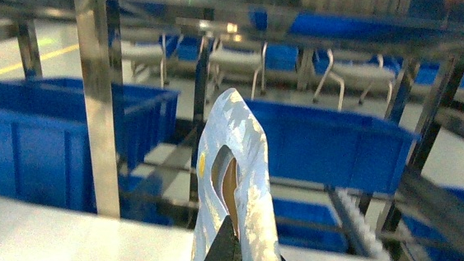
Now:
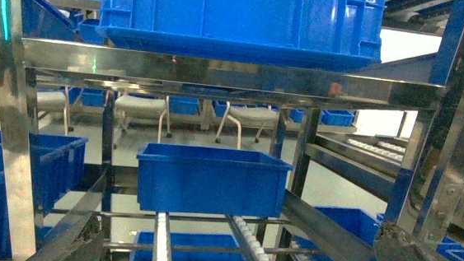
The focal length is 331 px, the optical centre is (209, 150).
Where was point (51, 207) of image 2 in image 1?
[141, 160]
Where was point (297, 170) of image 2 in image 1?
[421, 140]
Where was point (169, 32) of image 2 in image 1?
out of view
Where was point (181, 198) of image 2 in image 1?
[276, 163]
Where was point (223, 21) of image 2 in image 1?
out of view
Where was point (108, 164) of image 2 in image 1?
[199, 119]
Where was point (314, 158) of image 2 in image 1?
[446, 127]
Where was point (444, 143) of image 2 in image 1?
out of view
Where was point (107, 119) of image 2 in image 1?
[200, 72]
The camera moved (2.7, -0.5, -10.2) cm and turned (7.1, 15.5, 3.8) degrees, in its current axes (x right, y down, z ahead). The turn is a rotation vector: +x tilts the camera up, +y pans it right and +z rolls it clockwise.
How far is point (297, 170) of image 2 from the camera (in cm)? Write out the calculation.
In image 1: (421, 140)
Lens distortion: small
Corrected for the turn = (421, 140) rotated by (-7.1, -15.5, -3.8) degrees = (312, 170)
Disparity in x = 312 − 297 = 15 px
Pixels from centre = 312 − 209 = 103 px
Depth = (focal length × move right − pixels from centre × move ahead) / disparity = (331 × 2.7 − 103 × (-10.2)) / 15 = (893.7 − (-1050.6)) / 15 = 1944.3 / 15 = 129.6 cm
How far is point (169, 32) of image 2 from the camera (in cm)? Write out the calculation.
In image 1: out of view, so can't triangulate
Depth ≈ 44.1 cm
